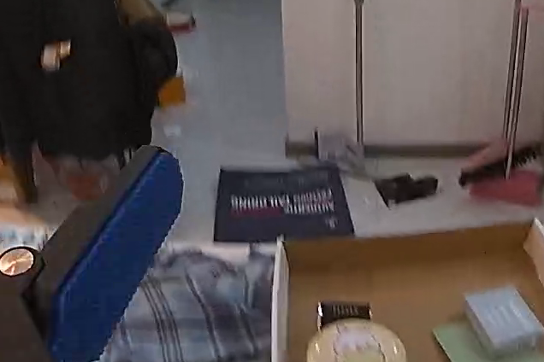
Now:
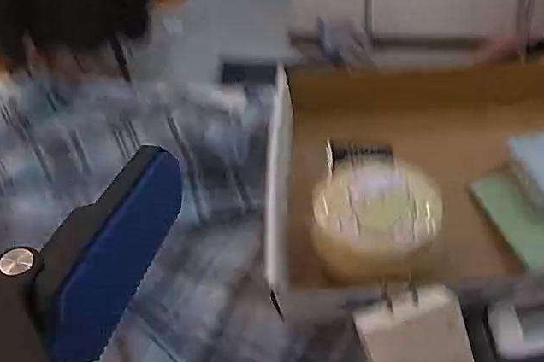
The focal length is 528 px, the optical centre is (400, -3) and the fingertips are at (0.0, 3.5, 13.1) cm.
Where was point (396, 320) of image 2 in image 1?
out of view
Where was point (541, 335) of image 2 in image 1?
out of view
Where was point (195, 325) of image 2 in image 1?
out of view
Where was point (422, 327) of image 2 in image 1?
out of view
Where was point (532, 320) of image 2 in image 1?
out of view
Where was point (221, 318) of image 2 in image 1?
out of view
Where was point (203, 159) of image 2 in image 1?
[216, 308]
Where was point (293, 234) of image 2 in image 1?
out of view
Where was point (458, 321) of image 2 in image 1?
out of view
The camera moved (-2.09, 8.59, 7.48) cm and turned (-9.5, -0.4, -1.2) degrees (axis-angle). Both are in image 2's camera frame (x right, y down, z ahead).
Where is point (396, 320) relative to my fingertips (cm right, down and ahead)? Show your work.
Match in image 1: out of view, so can't triangulate
Depth ≈ 20.0 cm
Right of the camera ≈ -0.2 cm
Down from the camera ≈ 14.2 cm
Offset = (right, down, depth) - fingertips = (-0.2, 14.2, 20.0) - (0.0, 3.5, 13.1) = (-0.2, 10.7, 6.9) cm
Would closing now pinch that exact spot? no
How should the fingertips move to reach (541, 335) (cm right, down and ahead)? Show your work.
Match in image 1: out of view, so can't triangulate
Depth ≈ 22.1 cm
Right of the camera ≈ 7.2 cm
Down from the camera ≈ 17.3 cm
Offset = (right, down, depth) - fingertips = (7.2, 17.3, 22.1) - (0.0, 3.5, 13.1) = (7.2, 13.8, 9.0) cm
Would closing now pinch that exact spot? no
